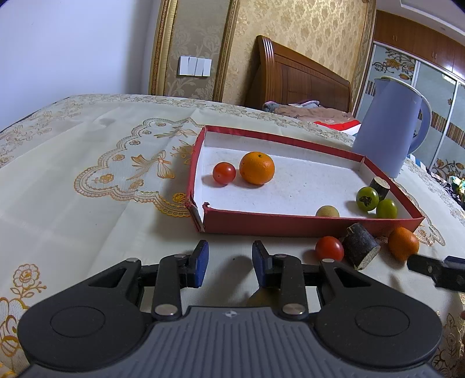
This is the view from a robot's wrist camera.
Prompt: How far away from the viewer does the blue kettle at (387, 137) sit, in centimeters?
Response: 39.4

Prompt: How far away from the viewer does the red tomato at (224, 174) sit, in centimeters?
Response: 24.2

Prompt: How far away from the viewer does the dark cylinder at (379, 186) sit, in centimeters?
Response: 27.0

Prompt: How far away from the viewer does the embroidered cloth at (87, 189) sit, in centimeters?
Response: 20.2

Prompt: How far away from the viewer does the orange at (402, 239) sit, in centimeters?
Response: 18.3

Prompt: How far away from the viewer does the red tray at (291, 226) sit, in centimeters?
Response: 18.4

